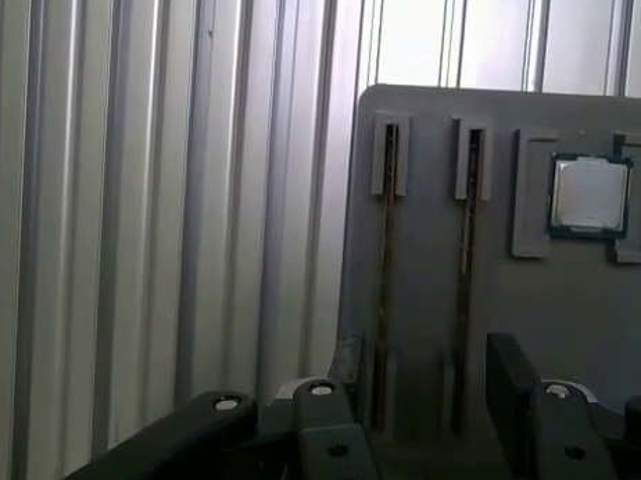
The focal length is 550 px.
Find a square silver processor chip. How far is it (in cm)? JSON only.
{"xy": [588, 194], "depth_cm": 24.1}
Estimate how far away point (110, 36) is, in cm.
25.9
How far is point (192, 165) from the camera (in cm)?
26.3
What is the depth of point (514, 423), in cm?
11.6
